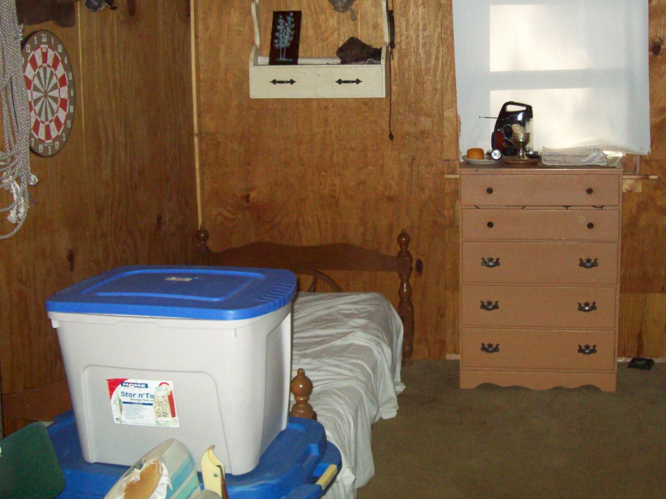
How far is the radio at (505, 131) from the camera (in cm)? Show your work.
Edge pixels: (519, 102), (504, 155)
Physical span ~ 25.0 cm
Span in the image = sqrt((519 - 504)**2 + (155 - 102)**2) = 55 px
Focal length ~ 970 px
Depth = focal length * physical span / span in the image = 970 * 25.0 / 55 = 440.9 cm
